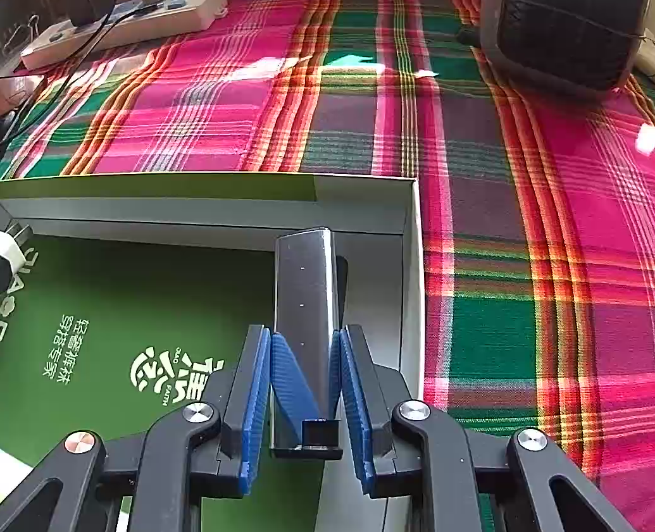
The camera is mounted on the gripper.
camera-to-spot at pixel (385, 357) distance (mm): 139
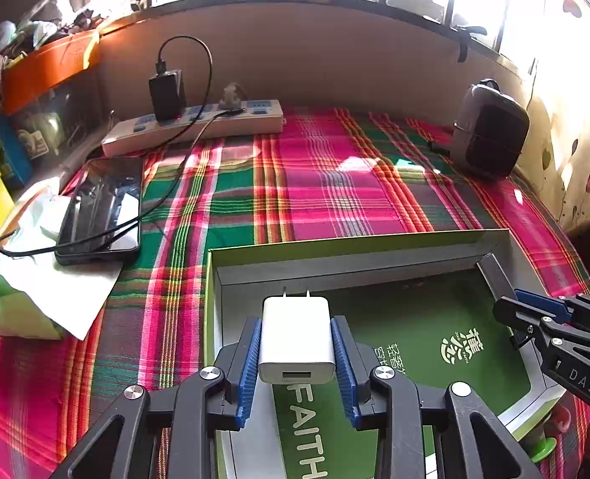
camera-to-spot at pixel (329, 345) distance (mm): 100
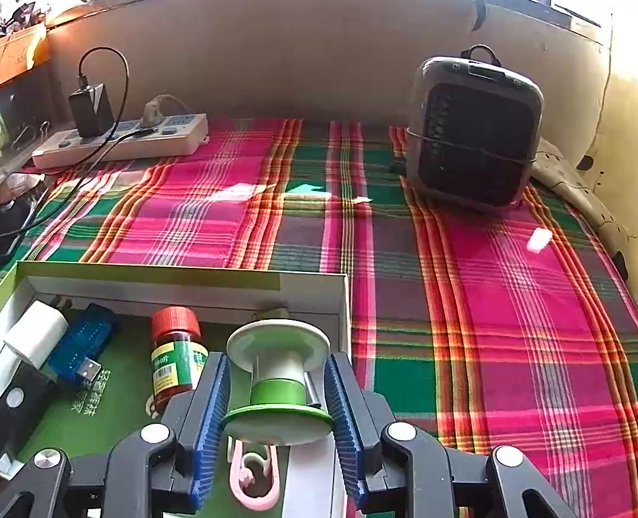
camera-to-spot at pixel (217, 178) distance (mm): 349
